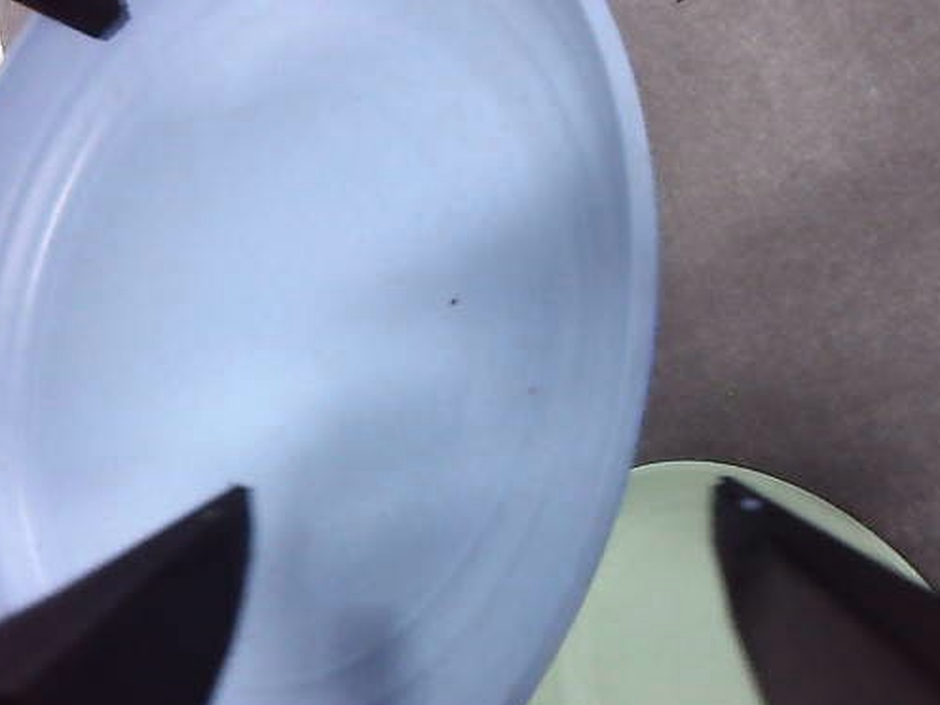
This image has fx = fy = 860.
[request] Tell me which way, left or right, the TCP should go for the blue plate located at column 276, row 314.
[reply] left
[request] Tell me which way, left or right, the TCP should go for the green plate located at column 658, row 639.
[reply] right
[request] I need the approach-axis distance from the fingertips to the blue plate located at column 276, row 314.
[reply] 4.5 cm
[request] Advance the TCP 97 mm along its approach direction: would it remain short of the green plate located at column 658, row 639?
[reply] yes
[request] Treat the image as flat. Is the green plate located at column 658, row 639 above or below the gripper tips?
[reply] below
